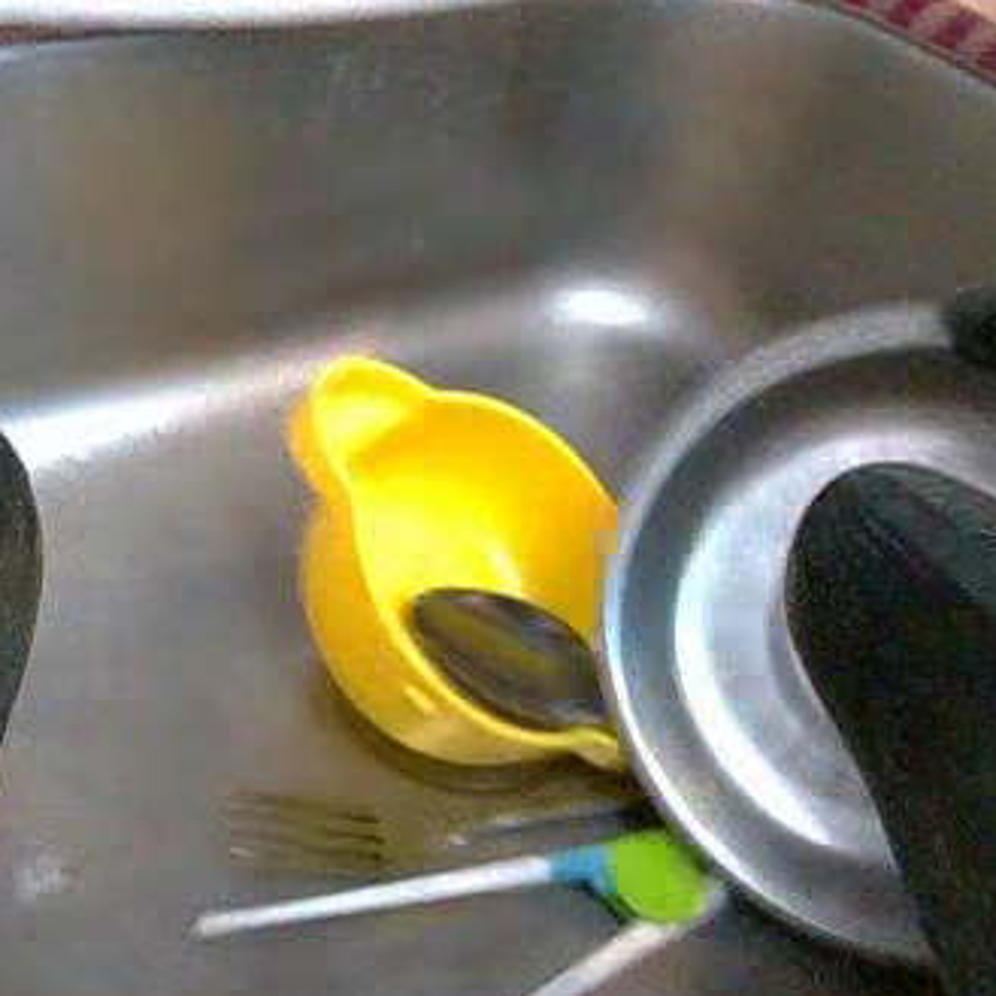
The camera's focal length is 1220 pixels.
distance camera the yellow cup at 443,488 about 0.377 metres
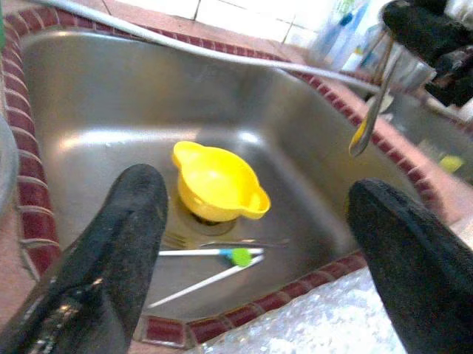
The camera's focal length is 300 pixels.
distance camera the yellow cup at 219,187 about 0.409 metres
